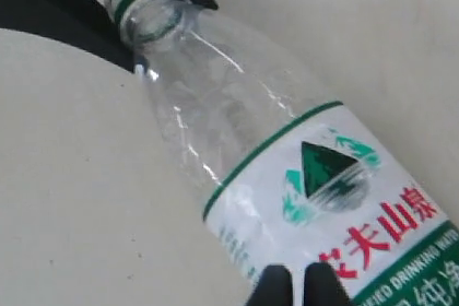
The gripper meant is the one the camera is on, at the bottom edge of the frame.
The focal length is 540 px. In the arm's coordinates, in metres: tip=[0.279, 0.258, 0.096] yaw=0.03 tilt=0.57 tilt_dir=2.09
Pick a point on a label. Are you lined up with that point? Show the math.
Label: at (319, 195)
Where the gripper would land: (334, 286)
Offset right in the picture ≈ -0.005 m
Offset up in the picture ≈ 0.027 m
Picture right, in the arm's axes = (cos(yaw), sin(yaw)) = (cos(0.03), sin(0.03)) = (1.000, 0.030)
Picture up, in the arm's axes = (-sin(yaw), cos(yaw)) = (-0.030, 1.000)
Move = offset right × picture right + offset up × picture up = -0.005 × (1.000, 0.030) + 0.027 × (-0.030, 1.000) = (-0.006, 0.027) m
Target = tip + move = (0.279, 0.258) + (-0.006, 0.027) = (0.273, 0.285) m
Length of the move = √((-0.006)² + 0.027²) = 0.028 m
Lined up (within 0.02 m)? 0.028 ≥ 0.02, so no
